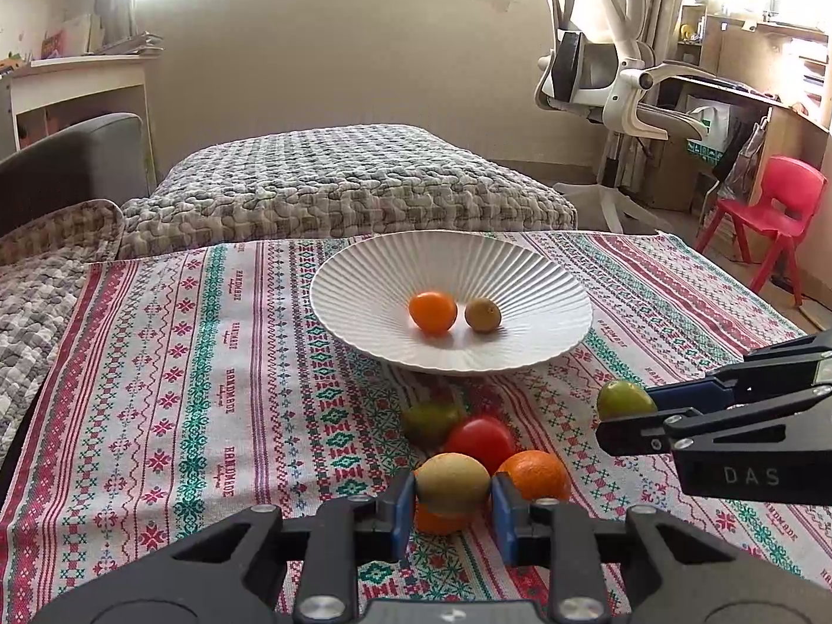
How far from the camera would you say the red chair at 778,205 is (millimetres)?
1200 mm
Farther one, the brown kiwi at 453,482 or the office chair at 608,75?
the office chair
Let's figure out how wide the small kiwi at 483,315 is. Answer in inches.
1.1 in
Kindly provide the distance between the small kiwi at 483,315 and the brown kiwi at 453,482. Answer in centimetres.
20.3 cm
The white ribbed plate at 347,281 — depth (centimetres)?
33.2 cm
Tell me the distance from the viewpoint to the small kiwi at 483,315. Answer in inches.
12.9 in
